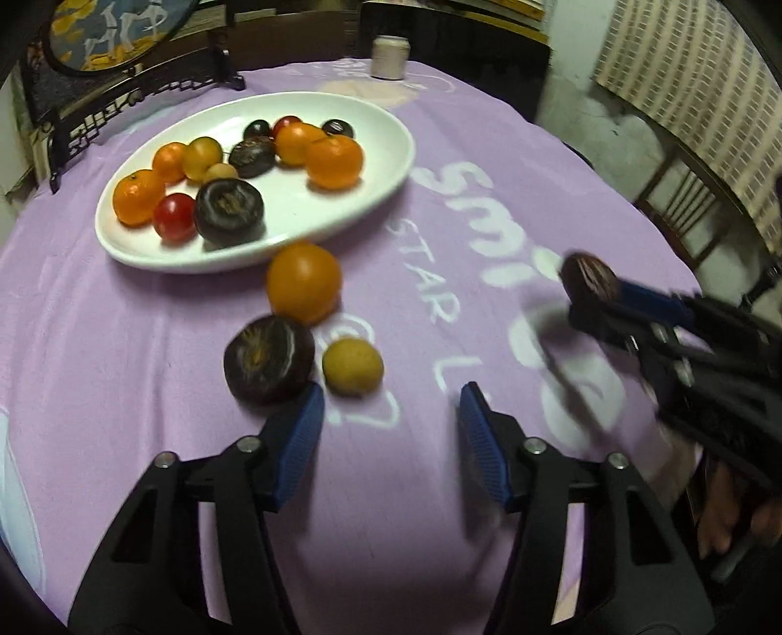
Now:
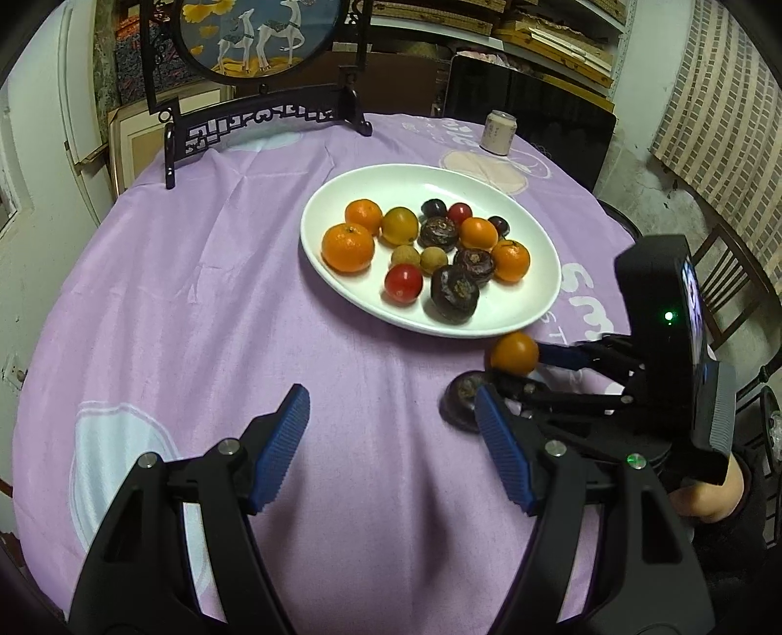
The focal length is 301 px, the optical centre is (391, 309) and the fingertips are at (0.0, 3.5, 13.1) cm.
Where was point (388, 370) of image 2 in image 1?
[150, 326]
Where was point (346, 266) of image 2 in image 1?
[132, 218]
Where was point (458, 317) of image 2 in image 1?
[230, 242]
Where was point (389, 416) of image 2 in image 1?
[138, 383]
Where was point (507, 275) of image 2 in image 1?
[325, 178]
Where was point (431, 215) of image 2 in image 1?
[247, 138]
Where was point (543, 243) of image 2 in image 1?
[396, 136]
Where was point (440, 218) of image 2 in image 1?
[252, 137]
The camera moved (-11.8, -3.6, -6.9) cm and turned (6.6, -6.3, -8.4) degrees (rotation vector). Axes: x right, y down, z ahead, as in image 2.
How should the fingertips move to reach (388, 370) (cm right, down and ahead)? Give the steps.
In image 1: (150, 326)
Lens distortion: too large to triangulate
Depth by eye ≈ 20.9 cm
Right of the camera = (x - centre x) · depth / focal length = (388 - 391) · 20.9 / 301 = -0.2 cm
Down from the camera = (y - centre y) · depth / focal length = (370 - 309) · 20.9 / 301 = 4.2 cm
From the fingertips = (right, down, depth) - fingertips = (-0.2, 4.2, 20.9) - (0.0, 3.5, 13.1) = (-0.2, 0.7, 7.8) cm
Between the fingers? no
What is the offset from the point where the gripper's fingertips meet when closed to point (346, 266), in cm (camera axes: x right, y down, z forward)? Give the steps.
In image 1: (132, 218)
Lens distortion: too large to triangulate
Depth by eye ≈ 23.7 cm
Right of the camera = (x - centre x) · depth / focal length = (346 - 391) · 23.7 / 301 = -3.5 cm
Down from the camera = (y - centre y) · depth / focal length = (266 - 309) · 23.7 / 301 = -3.4 cm
From the fingertips = (right, down, depth) - fingertips = (-3.5, -3.4, 23.7) - (0.0, 3.5, 13.1) = (-3.5, -6.9, 10.6) cm
Between the fingers? no
